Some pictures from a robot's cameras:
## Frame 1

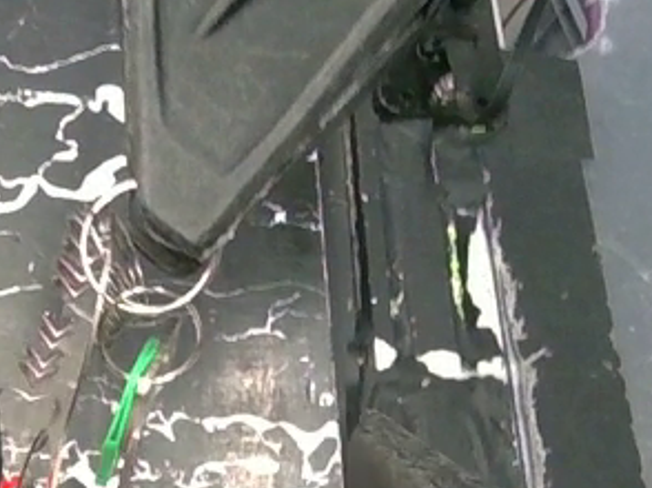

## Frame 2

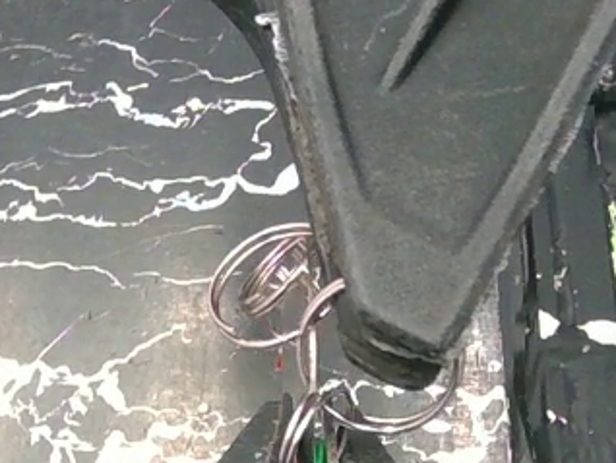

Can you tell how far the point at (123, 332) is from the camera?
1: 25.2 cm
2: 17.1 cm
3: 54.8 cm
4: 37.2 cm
4
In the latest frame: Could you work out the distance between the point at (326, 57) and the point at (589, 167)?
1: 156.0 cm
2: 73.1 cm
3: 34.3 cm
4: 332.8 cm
3
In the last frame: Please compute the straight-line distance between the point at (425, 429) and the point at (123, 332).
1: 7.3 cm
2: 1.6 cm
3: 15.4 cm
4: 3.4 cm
3
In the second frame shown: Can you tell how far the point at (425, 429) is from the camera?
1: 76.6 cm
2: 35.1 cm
2
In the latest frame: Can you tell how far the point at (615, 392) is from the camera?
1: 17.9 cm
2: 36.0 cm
2
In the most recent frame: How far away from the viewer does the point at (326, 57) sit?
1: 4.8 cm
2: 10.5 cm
2
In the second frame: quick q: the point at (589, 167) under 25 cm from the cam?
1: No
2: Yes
1
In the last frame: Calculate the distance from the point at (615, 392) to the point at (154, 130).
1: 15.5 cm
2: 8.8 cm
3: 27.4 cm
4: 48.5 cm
3
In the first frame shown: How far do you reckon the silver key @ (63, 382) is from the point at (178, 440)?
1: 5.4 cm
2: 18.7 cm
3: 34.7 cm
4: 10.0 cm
1
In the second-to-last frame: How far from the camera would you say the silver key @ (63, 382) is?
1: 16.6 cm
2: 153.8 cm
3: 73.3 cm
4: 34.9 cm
4
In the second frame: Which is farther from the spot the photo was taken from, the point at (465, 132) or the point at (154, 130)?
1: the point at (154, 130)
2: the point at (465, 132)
1
